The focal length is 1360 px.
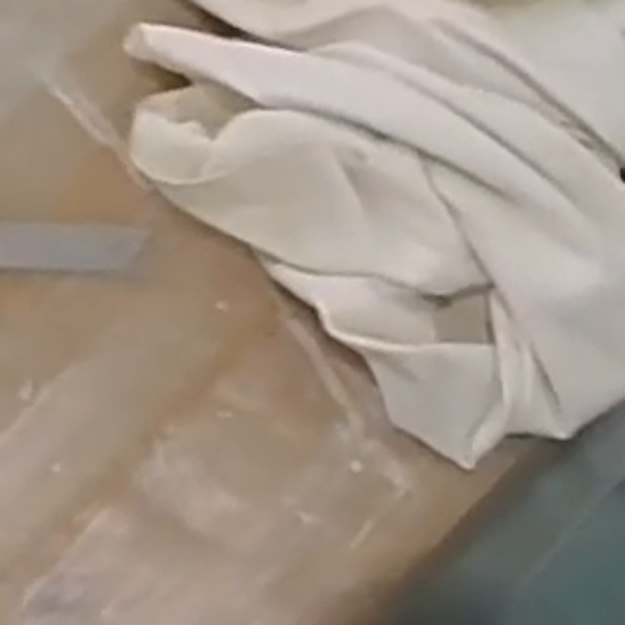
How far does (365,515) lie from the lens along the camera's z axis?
1.437 ft

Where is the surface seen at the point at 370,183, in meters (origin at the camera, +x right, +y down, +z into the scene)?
(0.018, -0.040, 0.433)

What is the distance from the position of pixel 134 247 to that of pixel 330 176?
0.08 metres

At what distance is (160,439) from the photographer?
45.0cm

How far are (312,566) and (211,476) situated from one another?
1.74 inches

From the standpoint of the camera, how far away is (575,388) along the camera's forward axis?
0.42m

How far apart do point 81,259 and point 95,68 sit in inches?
2.88

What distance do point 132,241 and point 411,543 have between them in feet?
0.46

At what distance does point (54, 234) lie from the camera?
1.577 feet

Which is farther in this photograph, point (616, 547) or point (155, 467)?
point (616, 547)

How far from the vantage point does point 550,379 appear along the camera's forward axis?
1.389 feet

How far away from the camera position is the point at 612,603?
3.860 ft

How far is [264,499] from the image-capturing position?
1.445 feet

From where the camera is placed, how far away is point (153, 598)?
43.3 cm

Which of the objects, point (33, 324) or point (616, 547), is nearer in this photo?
point (33, 324)

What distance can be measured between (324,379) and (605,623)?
803 millimetres

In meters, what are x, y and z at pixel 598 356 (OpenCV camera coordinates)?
(0.089, 0.014, 0.421)

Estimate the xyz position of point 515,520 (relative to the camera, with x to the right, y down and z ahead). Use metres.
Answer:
(0.150, 0.154, 0.996)

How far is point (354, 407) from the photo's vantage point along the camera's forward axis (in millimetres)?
446

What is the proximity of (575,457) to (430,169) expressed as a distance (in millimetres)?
604

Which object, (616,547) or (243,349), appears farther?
(616,547)
